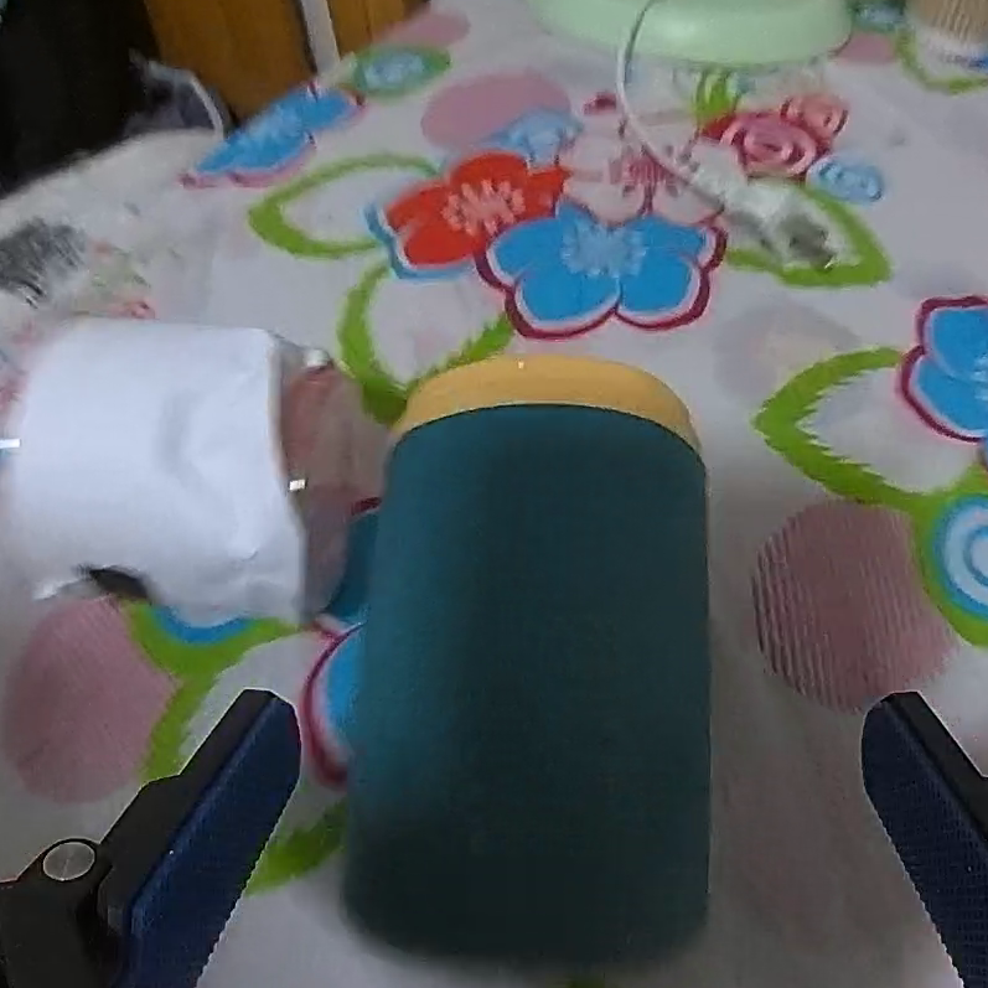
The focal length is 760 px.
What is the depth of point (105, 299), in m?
0.24
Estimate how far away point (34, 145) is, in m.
0.57
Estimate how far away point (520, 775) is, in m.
0.11
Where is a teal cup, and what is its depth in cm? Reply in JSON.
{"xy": [537, 674], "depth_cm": 11.7}
